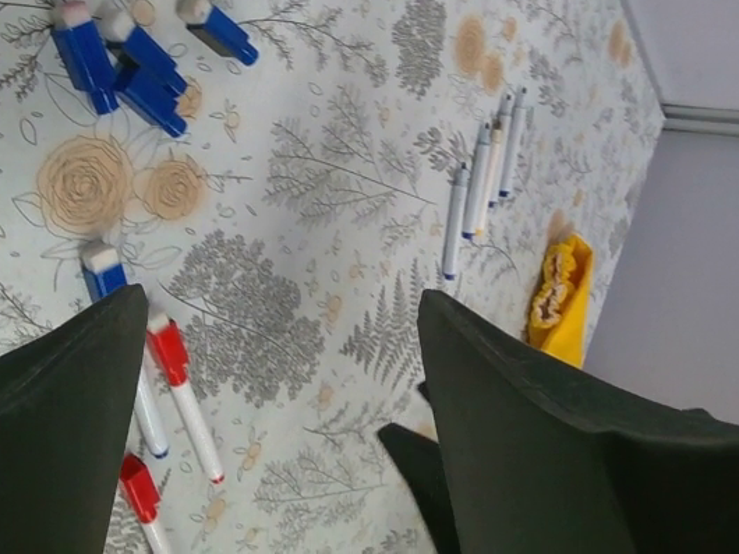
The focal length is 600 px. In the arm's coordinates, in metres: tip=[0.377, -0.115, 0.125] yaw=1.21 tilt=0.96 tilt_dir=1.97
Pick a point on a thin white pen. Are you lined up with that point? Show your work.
Thin white pen: pixel (474, 208)
Spot straight below the gripper: (64, 213)
Error right in the picture: about 0.313 m
Error up in the picture: about -0.053 m
Picture right, in the arm's axes = (cos(yaw), sin(yaw)) = (cos(1.21), sin(1.21)) = (0.353, 0.936)
Picture up, in the arm's axes = (-sin(yaw), cos(yaw)) = (-0.936, 0.353)
Move = error right * picture right + error up * picture up = 0.313 * (0.353, 0.936) + (-0.053) * (-0.936, 0.353) = (0.160, 0.274) m
Goal = tip + move = (0.377, -0.115) + (0.160, 0.274) = (0.537, 0.159) m
Length of the move = sqrt(0.160^2 + 0.274^2) = 0.317 m
Lined up (within 0.02 m)? 0.317 >= 0.02, so no
